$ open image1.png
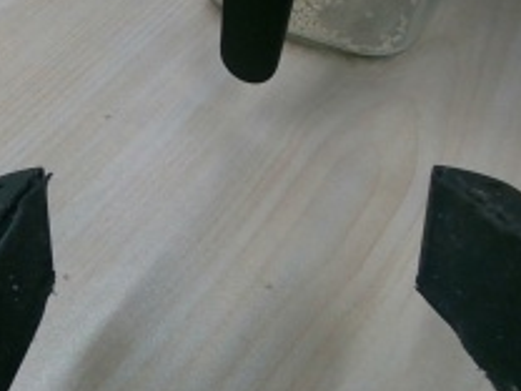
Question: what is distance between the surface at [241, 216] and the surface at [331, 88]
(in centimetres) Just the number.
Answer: 5.2

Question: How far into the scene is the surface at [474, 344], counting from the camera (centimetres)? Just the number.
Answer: 8.7

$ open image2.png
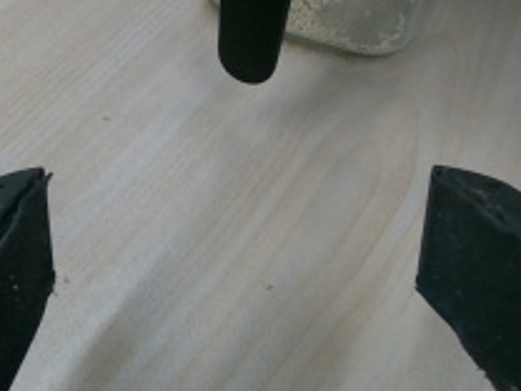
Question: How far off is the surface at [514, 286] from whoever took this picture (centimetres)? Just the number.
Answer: 7.8

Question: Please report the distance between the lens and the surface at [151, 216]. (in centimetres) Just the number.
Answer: 13.9

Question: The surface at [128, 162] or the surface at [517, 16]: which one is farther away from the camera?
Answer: surface at [517, 16]

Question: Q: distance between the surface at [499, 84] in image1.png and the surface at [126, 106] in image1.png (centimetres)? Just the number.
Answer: 11.3

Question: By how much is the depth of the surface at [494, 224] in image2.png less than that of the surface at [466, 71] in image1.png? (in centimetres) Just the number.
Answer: 9.3

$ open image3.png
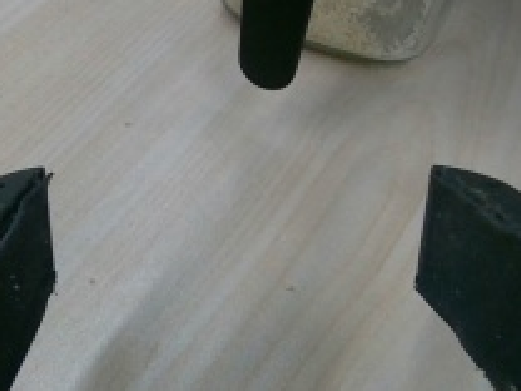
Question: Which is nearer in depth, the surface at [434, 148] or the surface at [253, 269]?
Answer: surface at [253, 269]

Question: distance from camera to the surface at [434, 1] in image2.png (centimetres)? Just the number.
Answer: 18.9

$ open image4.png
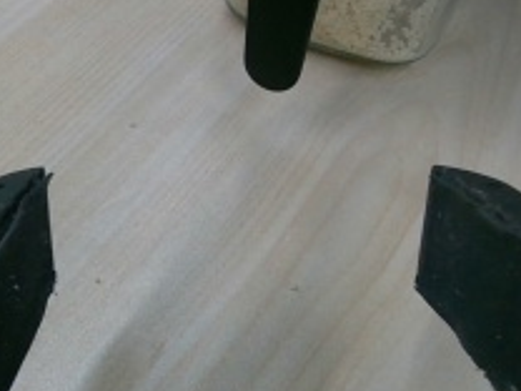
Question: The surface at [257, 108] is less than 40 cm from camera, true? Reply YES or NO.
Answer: YES

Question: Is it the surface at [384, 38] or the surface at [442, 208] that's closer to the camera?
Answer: surface at [442, 208]

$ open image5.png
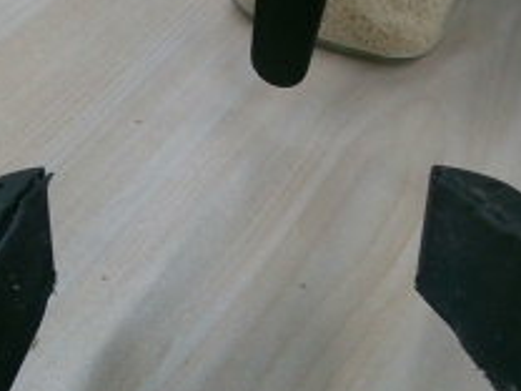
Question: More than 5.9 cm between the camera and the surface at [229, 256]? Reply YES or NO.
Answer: YES

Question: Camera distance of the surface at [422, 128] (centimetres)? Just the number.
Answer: 16.4

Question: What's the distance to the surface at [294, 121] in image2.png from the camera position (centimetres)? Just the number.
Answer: 15.8

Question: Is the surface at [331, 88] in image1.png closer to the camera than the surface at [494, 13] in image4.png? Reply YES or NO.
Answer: YES

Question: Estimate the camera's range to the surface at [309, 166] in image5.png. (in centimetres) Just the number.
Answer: 15.5

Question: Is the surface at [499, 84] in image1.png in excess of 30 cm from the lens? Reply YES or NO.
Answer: NO

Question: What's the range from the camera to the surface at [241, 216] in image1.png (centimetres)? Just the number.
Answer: 14.2

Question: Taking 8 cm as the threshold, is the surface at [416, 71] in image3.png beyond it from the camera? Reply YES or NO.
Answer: YES

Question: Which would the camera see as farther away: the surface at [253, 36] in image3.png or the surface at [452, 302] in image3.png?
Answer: surface at [253, 36] in image3.png

